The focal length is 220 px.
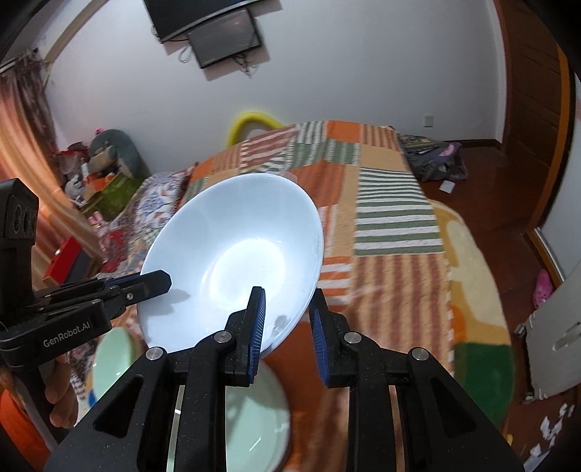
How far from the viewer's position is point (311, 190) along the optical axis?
0.441 meters

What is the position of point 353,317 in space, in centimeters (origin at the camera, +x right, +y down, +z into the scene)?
(7.8, 8.6, 23.4)

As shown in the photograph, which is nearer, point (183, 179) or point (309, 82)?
point (183, 179)

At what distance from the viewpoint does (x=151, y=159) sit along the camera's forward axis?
1449 mm

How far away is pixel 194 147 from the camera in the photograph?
55.90 inches

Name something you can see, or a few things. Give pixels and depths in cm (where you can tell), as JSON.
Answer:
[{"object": "backpack", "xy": [431, 159], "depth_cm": 106.9}, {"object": "curtain", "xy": [37, 163]}]

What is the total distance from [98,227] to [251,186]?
105.9cm

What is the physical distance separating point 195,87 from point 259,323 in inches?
60.44

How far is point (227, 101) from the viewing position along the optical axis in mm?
1195

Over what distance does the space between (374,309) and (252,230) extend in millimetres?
164

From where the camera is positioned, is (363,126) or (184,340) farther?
(363,126)

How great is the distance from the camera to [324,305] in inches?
3.87

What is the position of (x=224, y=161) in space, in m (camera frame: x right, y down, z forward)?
(-0.208, -0.279, 0.733)

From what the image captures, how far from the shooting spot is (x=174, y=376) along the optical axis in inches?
2.43

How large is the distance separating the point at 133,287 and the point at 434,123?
1900 mm

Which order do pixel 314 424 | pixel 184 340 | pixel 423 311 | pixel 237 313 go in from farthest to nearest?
1. pixel 423 311
2. pixel 314 424
3. pixel 184 340
4. pixel 237 313

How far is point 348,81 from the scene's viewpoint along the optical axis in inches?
43.17

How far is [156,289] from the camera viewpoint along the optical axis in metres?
0.145
